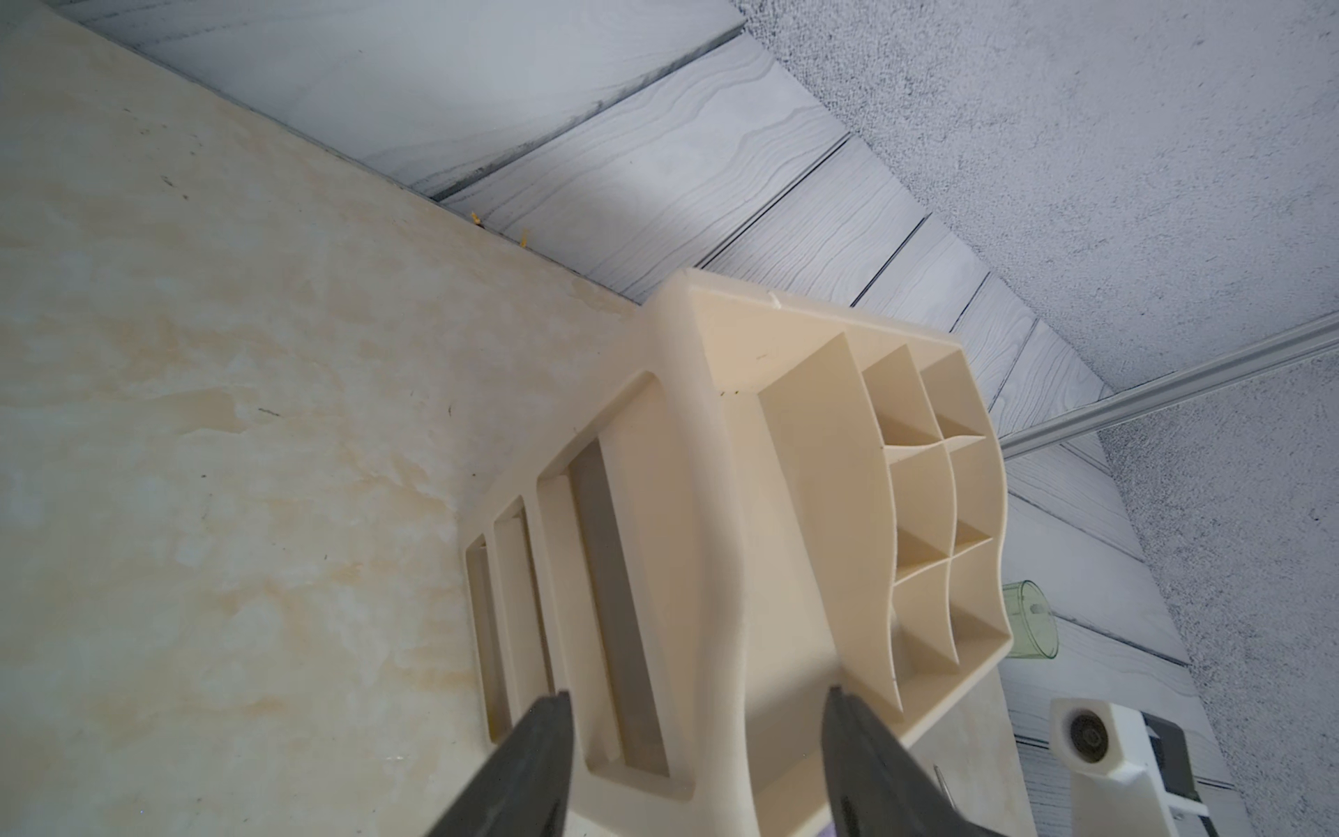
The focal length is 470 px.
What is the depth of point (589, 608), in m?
0.190
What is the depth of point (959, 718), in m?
0.622
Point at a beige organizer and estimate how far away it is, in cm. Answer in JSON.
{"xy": [736, 536], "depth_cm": 11.9}
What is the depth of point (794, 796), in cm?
15.7
